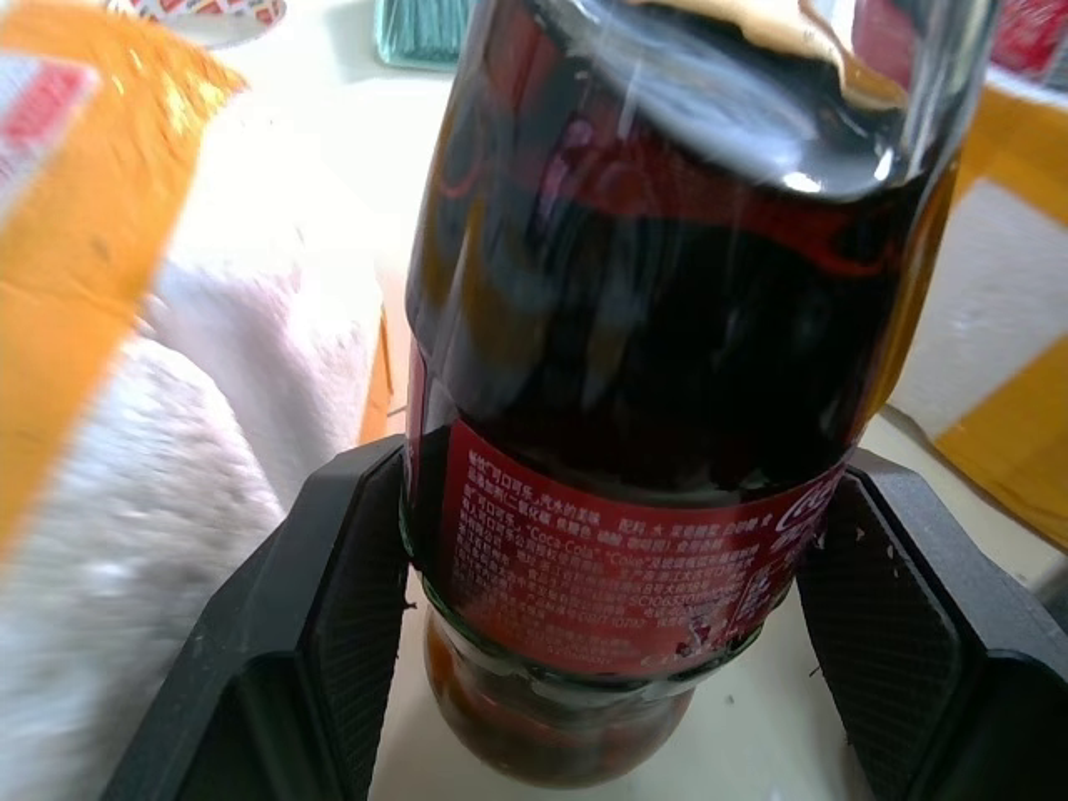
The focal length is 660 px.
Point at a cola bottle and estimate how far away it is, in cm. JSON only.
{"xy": [643, 459], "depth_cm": 5.7}
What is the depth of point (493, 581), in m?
0.070
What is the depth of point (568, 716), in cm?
8.4
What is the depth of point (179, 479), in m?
0.082
